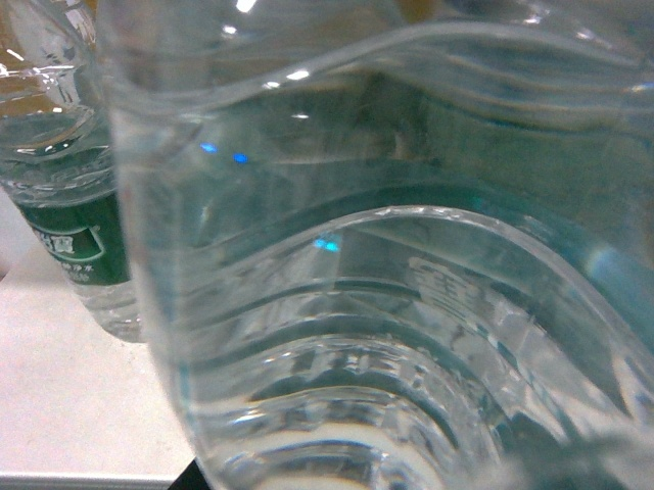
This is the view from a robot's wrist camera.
How far from the camera would you say point [126, 462] is? Measure in cm. -> Roughly 21.7 cm.
In this picture, how far from the camera is point [36, 378]? Measure in cm. -> Roughly 25.6 cm.
Guess how far point [95, 178] is from the lens. Measure in cm. -> Roughly 18.4 cm.
How far does point [36, 378] sit from point [125, 360]? Measure in cm. -> Roughly 5.4 cm.
how far between point [27, 69] and point [126, 462]
Measure in cm. -> Roughly 19.3 cm.
If I'm looking through this camera, how far away is point [98, 140]? Measure in cm. -> Roughly 17.6 cm.
